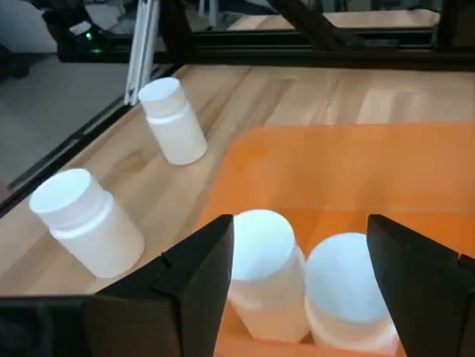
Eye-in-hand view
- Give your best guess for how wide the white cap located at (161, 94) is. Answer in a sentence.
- Side to side, the width of the white cap located at (161, 94) is about 35 millimeters.
